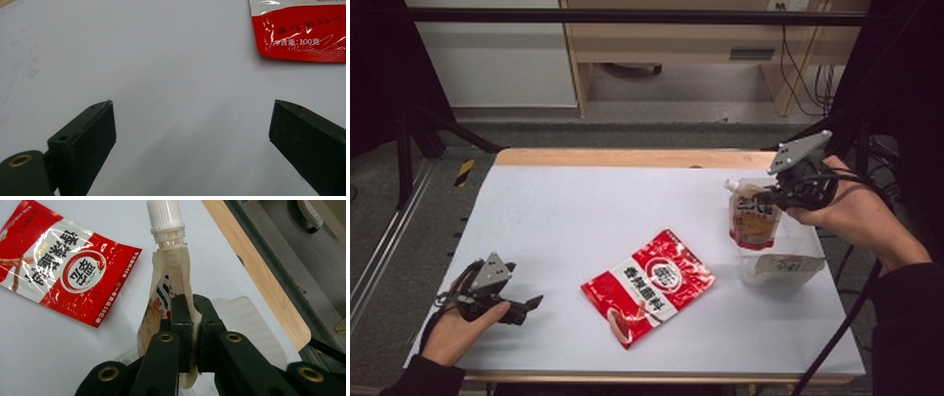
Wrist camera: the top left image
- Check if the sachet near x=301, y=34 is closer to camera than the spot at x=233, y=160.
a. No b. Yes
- a. No
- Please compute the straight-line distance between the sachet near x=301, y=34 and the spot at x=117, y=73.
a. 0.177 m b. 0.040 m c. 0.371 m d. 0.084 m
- a. 0.177 m
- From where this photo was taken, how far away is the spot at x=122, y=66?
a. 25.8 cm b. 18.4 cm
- b. 18.4 cm
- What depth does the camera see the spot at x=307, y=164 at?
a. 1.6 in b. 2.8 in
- b. 2.8 in
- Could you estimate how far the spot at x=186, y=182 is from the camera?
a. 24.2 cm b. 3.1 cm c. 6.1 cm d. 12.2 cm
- d. 12.2 cm
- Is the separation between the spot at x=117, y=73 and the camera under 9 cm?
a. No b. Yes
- a. No
